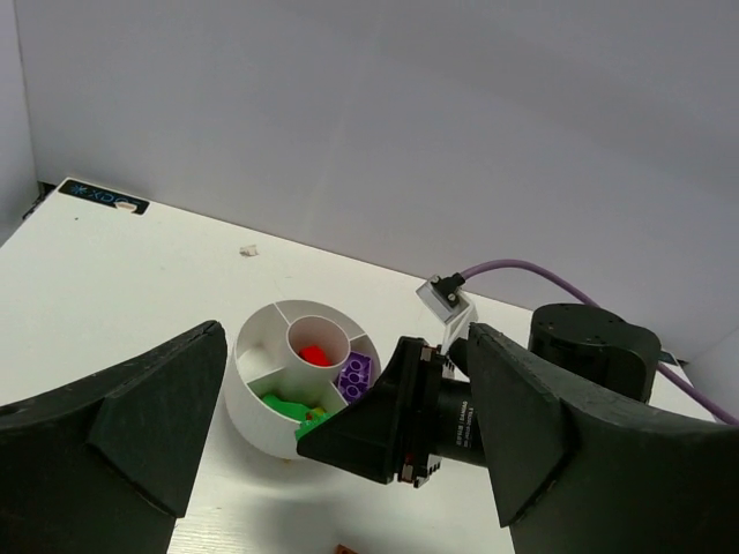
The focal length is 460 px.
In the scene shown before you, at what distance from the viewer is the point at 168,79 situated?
0.547 m

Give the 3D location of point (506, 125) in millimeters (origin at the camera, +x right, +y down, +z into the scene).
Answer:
(188, -202, 584)

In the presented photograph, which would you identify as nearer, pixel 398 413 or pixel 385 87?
pixel 398 413

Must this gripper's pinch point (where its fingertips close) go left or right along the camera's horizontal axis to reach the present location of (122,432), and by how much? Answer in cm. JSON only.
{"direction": "left", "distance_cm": 4.1}

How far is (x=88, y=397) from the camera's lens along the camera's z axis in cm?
8.3

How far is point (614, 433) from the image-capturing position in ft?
0.202

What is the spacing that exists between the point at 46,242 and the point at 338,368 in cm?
39.9

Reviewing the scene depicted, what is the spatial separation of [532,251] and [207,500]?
0.576 meters

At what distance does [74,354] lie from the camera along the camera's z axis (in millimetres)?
457

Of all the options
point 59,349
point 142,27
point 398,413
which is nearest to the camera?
point 398,413

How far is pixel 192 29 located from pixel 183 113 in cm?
10.4

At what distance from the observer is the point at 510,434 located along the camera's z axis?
0.342 feet

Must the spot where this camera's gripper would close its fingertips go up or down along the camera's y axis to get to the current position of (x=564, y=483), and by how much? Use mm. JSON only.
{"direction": "down", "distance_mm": 18}

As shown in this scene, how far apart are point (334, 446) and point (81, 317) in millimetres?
336

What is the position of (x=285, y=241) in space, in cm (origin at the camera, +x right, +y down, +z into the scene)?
(-11.6, -6.1, 70.2)

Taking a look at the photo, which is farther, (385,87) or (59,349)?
(385,87)

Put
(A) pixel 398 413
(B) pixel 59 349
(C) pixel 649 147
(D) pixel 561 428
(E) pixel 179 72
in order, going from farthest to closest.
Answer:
(C) pixel 649 147 → (E) pixel 179 72 → (B) pixel 59 349 → (A) pixel 398 413 → (D) pixel 561 428

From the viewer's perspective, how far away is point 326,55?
529 millimetres

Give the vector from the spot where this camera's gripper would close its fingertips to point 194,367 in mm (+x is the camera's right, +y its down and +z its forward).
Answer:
(-40, 7, -27)

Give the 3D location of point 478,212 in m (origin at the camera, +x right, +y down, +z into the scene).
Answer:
(0.175, -0.102, 0.674)

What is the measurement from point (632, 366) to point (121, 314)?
0.494 meters

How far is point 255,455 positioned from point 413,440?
0.698ft

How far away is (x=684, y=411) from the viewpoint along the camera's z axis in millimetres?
761

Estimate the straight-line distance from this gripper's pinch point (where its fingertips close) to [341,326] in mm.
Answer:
351

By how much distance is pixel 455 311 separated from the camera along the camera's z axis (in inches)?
13.69

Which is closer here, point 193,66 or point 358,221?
point 193,66

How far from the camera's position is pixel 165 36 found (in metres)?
0.515
